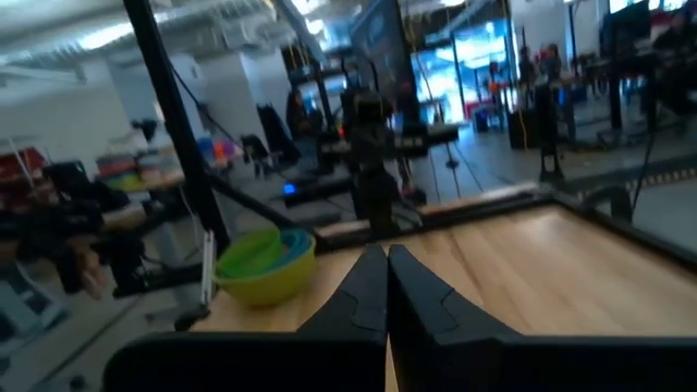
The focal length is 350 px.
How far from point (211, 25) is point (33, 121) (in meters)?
2.179

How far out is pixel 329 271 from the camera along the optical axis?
27.36 inches

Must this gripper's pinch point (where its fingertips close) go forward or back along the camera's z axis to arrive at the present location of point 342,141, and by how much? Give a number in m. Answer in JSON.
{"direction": "forward", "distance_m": 0.488}

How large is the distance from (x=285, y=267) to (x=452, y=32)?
467.0 cm

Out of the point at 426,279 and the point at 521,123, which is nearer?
the point at 426,279

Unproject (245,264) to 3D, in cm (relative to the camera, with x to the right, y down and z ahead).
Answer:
(-18.8, 11.9, 63.4)

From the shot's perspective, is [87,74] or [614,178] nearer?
[614,178]

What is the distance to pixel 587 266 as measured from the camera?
0.506m

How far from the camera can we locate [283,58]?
4.435 metres

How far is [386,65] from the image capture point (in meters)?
1.323

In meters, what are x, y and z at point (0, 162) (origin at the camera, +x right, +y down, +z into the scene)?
(-3.031, -0.303, 3.045)

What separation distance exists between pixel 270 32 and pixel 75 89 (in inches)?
89.05

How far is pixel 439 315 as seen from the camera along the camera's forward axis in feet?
0.209

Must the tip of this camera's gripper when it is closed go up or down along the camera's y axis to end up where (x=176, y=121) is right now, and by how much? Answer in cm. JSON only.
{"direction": "up", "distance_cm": 17.1}

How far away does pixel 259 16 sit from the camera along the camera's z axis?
432.0 centimetres

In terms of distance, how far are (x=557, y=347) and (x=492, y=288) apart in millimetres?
525

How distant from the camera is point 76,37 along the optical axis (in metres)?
3.823

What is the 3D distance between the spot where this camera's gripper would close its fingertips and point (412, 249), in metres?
0.609

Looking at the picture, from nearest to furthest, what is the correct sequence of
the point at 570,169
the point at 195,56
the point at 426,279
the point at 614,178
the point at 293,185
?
1. the point at 426,279
2. the point at 293,185
3. the point at 614,178
4. the point at 570,169
5. the point at 195,56

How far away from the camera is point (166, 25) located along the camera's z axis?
4.264 m

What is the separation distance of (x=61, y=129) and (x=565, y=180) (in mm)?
5117

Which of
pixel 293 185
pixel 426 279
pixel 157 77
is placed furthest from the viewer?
pixel 293 185

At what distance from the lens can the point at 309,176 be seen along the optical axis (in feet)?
4.224

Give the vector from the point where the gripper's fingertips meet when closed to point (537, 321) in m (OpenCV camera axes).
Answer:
(0.213, 0.130, 0.312)

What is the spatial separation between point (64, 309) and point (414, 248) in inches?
77.50

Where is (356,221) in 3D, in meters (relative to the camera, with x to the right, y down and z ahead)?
(0.016, 0.062, 0.927)

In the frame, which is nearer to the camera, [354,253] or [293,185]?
[354,253]
